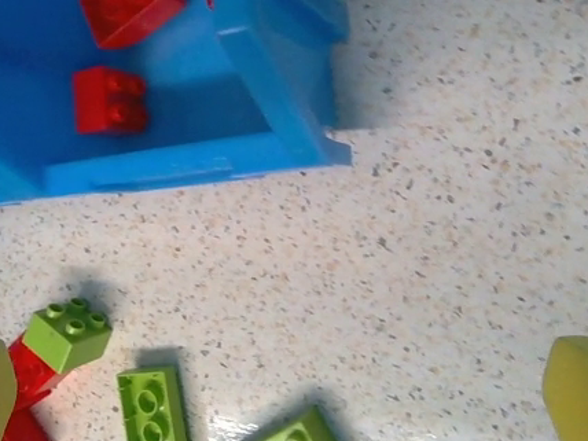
Is the breadth of the green lego @ x=66, y=334 smaller than 6 cm? Write 1 for yes and 0 for no.
1
